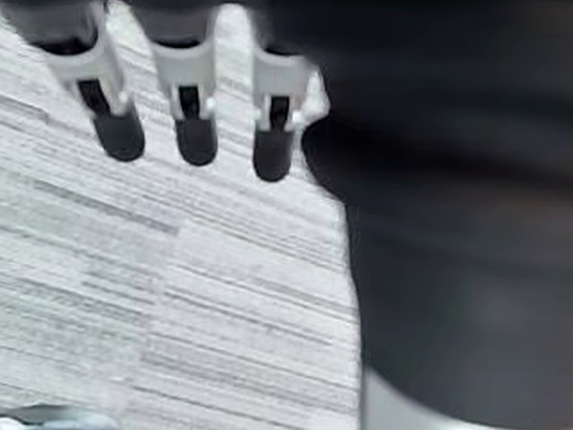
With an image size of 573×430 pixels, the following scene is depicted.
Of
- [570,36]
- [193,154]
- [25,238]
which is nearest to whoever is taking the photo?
[570,36]

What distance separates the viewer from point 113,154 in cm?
18.5

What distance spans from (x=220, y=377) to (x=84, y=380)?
14.3 centimetres

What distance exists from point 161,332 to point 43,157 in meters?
0.226

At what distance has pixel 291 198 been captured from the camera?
0.650 m

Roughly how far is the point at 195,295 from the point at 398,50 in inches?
22.09

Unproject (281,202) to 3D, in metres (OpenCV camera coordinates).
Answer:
(-0.008, -0.014, 0.645)

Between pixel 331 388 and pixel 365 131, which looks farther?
pixel 331 388

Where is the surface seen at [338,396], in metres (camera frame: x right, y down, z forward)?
(0.060, 0.215, 0.622)

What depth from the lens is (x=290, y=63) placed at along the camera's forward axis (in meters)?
0.162

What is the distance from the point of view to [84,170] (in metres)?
0.578

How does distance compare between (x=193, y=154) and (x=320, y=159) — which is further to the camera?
(x=193, y=154)

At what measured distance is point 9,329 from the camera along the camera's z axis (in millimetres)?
524

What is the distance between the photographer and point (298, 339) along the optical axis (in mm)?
620

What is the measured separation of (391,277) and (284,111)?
0.443ft

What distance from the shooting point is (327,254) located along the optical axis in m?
0.652

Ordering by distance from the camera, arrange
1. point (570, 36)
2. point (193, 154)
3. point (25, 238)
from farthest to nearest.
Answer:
1. point (25, 238)
2. point (193, 154)
3. point (570, 36)

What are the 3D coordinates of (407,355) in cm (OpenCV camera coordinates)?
(1.4, 1.7, 6.4)

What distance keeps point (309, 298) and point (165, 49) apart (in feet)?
1.681

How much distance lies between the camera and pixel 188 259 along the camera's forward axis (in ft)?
1.955

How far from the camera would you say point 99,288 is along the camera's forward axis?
560mm

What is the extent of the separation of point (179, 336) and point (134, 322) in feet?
0.166

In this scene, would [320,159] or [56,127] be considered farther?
[56,127]
